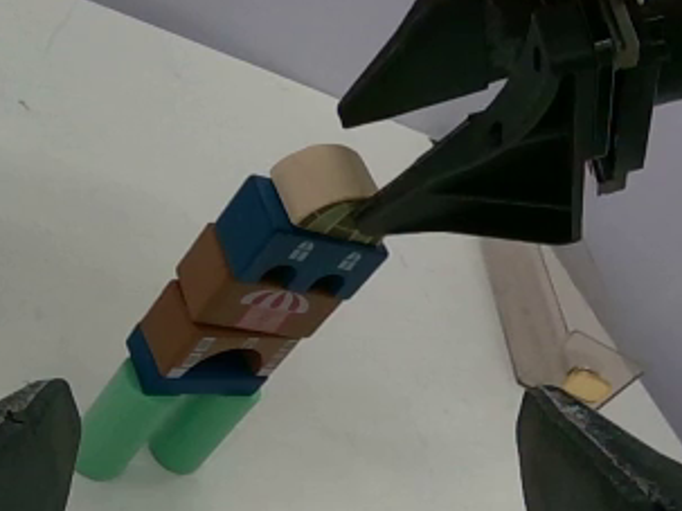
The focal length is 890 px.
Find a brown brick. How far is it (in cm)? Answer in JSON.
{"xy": [219, 300], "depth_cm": 34.0}
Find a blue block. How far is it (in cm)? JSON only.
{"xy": [259, 239], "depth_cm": 32.2}
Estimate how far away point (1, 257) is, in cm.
46.1
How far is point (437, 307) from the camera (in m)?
0.708
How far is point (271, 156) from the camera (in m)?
0.713
